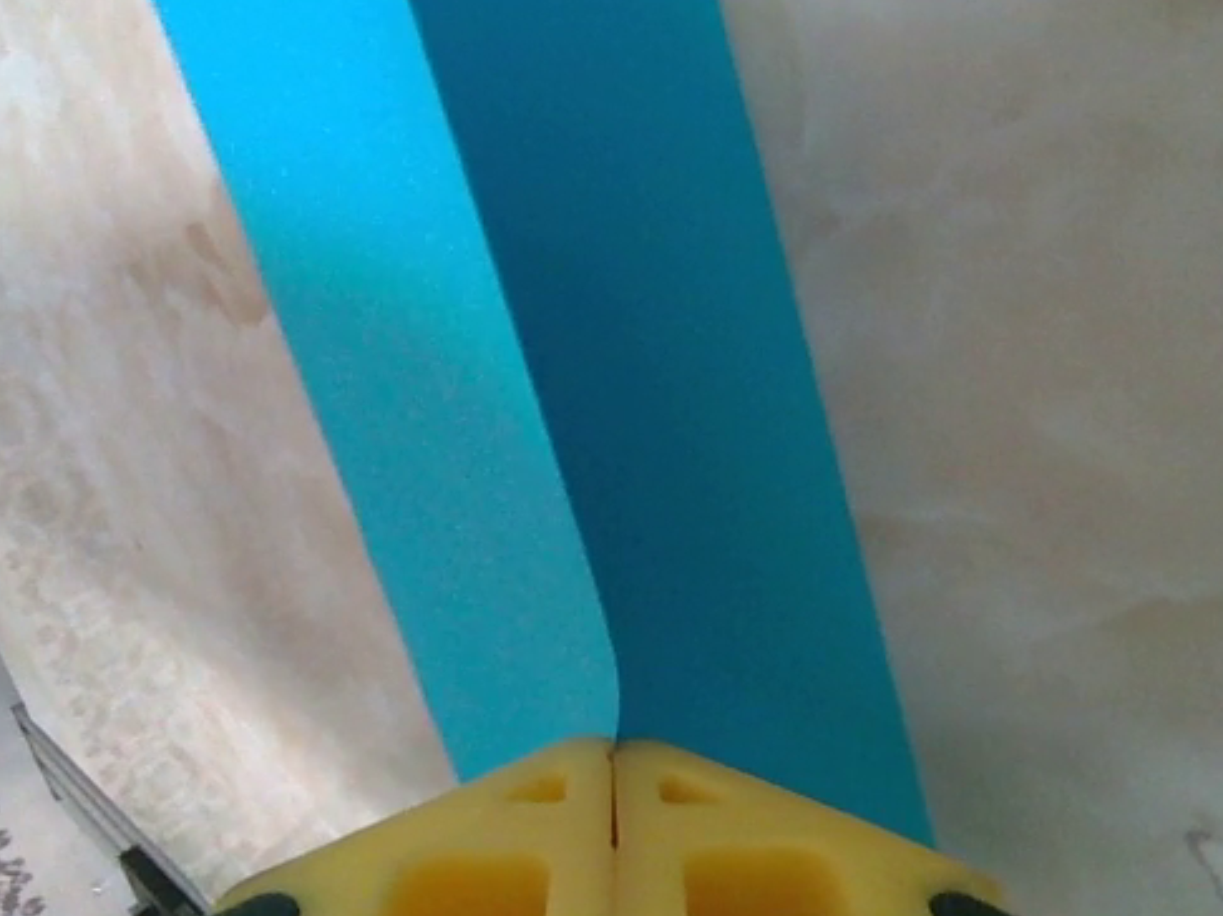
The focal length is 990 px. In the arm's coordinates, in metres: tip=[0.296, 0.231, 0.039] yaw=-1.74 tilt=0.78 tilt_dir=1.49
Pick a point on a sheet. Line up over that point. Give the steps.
Sheet: pixel (554, 305)
Where the gripper would land: (789, 640)
Gap right in the picture: about -0.013 m
Gap up in the picture: about 0.044 m
Picture right, in the arm's axes = (cos(yaw), sin(yaw)) = (cos(-1.74), sin(-1.74)) = (-0.168, -0.986)
Picture up, in the arm's axes = (-sin(yaw), cos(yaw)) = (0.986, -0.168)
Move = gap right * picture right + gap up * picture up = -0.013 * (-0.168, -0.986) + 0.044 * (0.986, -0.168) = (0.046, 0.005) m
Target = tip + move = (0.296, 0.231) + (0.046, 0.005) = (0.342, 0.236) m
Length of the move = sqrt(0.046^2 + 0.005^2) = 0.046 m
Lined up to begin with (within 0.02 m)? 0.046 >= 0.02, so no
